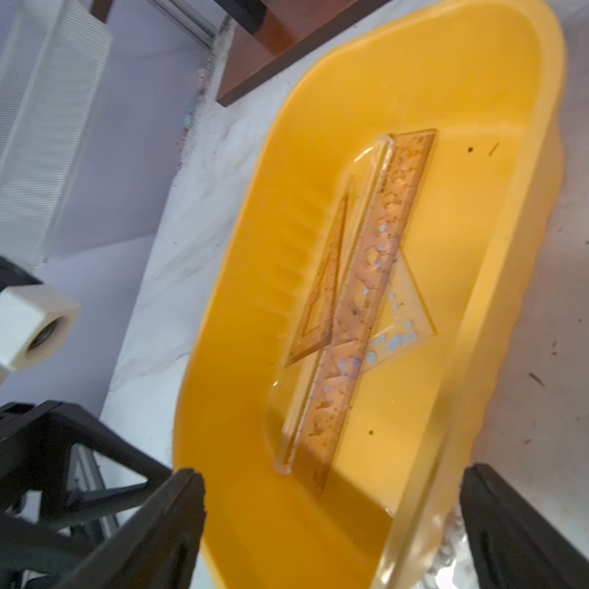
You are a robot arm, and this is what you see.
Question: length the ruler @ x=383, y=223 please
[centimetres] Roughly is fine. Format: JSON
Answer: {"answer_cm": 22}

